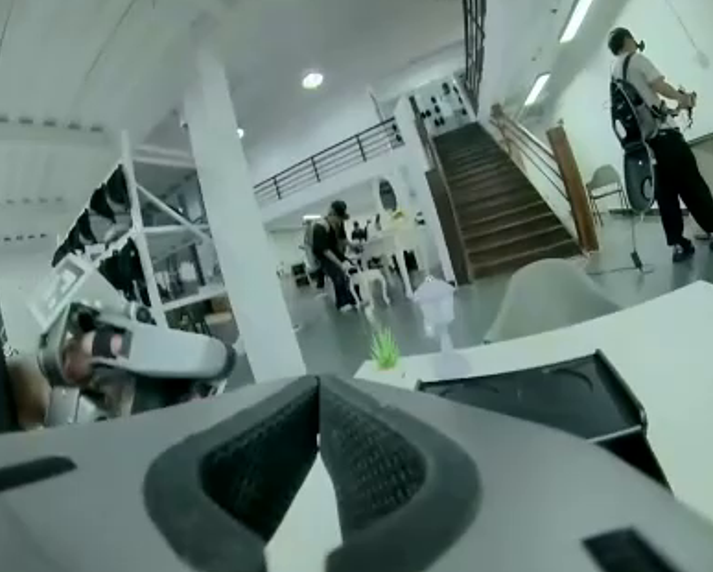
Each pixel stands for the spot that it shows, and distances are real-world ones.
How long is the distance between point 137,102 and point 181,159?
113.9cm

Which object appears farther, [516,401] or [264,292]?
[264,292]

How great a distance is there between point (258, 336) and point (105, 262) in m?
1.005

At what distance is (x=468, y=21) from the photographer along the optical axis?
3.002 m

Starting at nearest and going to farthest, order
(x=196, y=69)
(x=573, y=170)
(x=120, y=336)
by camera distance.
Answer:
(x=120, y=336)
(x=196, y=69)
(x=573, y=170)

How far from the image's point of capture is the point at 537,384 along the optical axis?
0.996ft

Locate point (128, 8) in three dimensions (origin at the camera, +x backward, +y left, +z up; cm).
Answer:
(-82.9, 136.9, 166.2)

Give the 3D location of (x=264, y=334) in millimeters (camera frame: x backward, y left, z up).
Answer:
(-1589, 536, -298)

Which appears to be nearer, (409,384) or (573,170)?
(409,384)

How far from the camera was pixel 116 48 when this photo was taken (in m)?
1.070

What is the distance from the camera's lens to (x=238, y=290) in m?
1.539

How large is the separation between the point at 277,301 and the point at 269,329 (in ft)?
0.575

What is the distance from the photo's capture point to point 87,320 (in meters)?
0.166

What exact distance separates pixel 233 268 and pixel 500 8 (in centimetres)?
348.3

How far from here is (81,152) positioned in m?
1.801

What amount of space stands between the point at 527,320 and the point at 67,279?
3.735 ft

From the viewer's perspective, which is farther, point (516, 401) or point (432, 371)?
point (432, 371)

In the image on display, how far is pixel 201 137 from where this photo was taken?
1.394m

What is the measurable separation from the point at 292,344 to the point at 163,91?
2.162 metres

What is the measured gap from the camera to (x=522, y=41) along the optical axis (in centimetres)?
242.5

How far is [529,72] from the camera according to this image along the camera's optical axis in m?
3.309

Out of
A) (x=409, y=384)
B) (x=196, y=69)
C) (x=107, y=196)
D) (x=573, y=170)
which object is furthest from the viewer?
(x=573, y=170)

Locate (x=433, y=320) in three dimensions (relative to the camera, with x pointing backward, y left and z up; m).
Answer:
(-0.506, -0.140, -0.063)
